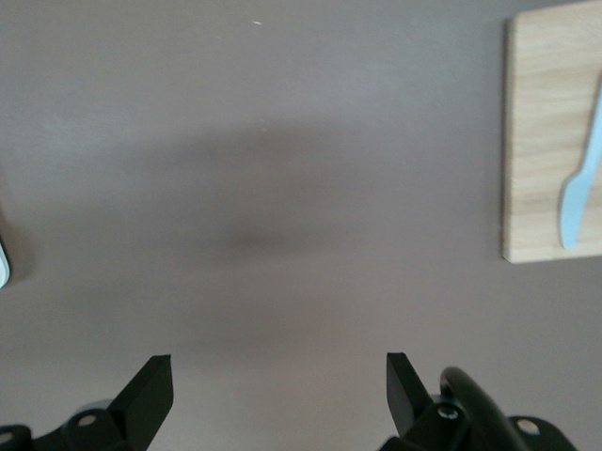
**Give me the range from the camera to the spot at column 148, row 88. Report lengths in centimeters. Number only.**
35.8

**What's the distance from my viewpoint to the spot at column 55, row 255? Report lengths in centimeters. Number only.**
42.0

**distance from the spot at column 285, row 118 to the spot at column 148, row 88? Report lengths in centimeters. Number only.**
14.0

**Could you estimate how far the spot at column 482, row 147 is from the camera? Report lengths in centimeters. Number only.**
35.7

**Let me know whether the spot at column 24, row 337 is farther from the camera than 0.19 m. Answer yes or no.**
Yes.

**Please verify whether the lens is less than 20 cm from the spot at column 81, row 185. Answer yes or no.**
No.

